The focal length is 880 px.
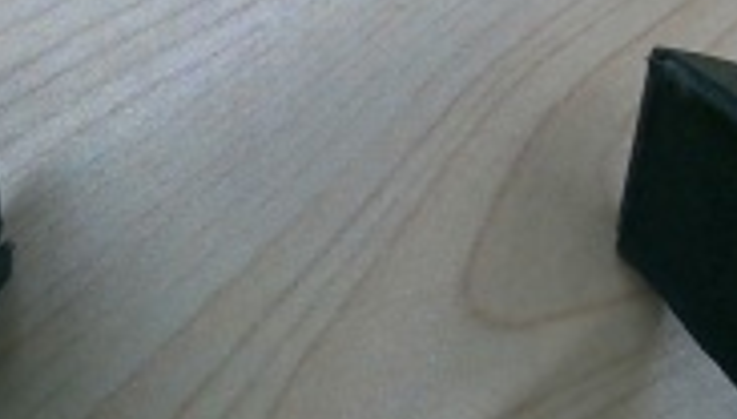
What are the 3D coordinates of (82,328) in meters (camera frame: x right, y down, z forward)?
(-0.032, 0.013, 0.096)

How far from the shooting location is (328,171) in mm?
106

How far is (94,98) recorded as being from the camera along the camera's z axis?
4.14 inches

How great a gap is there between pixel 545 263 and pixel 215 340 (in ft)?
0.128

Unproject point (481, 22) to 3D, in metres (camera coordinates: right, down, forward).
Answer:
(0.014, -0.025, 0.116)

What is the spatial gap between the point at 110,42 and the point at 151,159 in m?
0.017

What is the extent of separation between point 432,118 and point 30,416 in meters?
0.058

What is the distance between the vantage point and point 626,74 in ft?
0.381

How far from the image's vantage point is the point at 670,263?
0.086 m

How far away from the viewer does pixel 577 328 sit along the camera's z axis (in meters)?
0.104

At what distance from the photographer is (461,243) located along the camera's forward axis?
0.105 meters

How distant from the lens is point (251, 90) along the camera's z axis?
0.356 ft

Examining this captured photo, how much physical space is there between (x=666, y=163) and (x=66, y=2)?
7.5 cm

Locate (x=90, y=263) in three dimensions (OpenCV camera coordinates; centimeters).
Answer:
(-3.2, 0.6, 9.8)

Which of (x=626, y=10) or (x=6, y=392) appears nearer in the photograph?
(x=6, y=392)

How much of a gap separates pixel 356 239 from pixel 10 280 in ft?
0.132

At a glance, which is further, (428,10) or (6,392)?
(428,10)

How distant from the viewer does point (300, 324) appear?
0.099 m

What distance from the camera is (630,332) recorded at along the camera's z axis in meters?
0.104

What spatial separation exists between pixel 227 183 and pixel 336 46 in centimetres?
2.4
